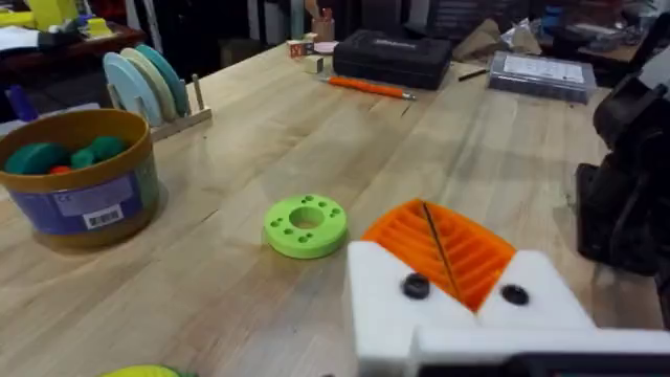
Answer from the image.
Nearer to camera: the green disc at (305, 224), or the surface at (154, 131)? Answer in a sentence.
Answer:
Of the green disc at (305, 224) and the surface at (154, 131), the lower depth value goes to the green disc at (305, 224).
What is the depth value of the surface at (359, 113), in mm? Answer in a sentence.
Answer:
The surface at (359, 113) lies at roughly 682 millimeters from the camera.
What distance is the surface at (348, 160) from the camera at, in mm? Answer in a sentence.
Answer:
The camera sees the surface at (348, 160) at a depth of 550 millimeters.
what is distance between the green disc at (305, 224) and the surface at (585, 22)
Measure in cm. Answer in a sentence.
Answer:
The green disc at (305, 224) and the surface at (585, 22) sit about 155.6 centimeters from each other.
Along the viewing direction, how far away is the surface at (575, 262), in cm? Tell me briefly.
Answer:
The surface at (575, 262) sits 39.6 centimeters from the camera.
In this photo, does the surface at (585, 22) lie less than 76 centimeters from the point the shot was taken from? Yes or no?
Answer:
no
